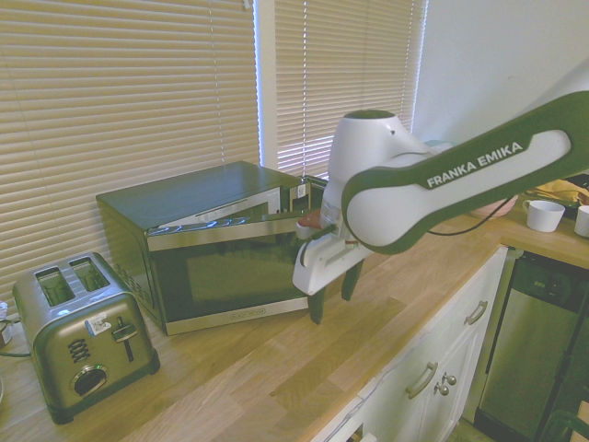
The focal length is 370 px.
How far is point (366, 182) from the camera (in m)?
0.389
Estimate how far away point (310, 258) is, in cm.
51.2
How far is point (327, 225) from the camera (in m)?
0.540
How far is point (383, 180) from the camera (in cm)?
37.7
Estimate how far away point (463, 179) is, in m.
0.335
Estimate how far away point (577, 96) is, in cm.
28.8
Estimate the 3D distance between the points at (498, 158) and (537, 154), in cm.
2.9
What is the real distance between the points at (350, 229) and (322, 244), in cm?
11.3
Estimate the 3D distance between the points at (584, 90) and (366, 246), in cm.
23.3
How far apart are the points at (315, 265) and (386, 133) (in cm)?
20.0
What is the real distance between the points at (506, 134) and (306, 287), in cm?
32.0
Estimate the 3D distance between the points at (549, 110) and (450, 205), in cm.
10.8
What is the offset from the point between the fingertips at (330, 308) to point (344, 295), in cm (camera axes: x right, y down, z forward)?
2.8, -2.0, 2.2
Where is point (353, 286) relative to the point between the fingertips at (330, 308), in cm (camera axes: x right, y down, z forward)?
4.3, -3.8, 0.8
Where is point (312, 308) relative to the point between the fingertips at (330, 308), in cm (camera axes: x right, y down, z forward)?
-3.5, -1.2, -4.8
